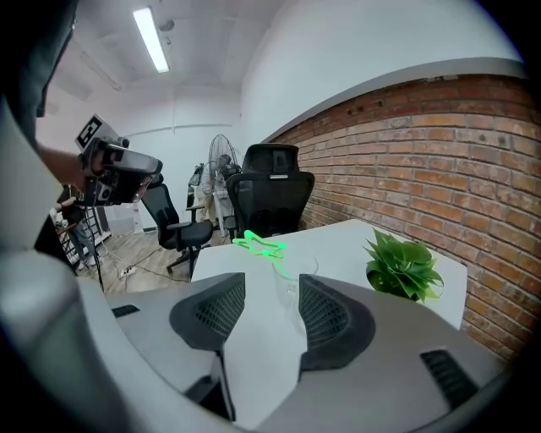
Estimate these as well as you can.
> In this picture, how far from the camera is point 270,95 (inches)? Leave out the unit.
43.7
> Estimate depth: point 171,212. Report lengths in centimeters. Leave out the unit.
126.3
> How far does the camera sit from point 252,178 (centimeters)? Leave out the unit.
64.1
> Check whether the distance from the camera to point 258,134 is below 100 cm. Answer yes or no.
No
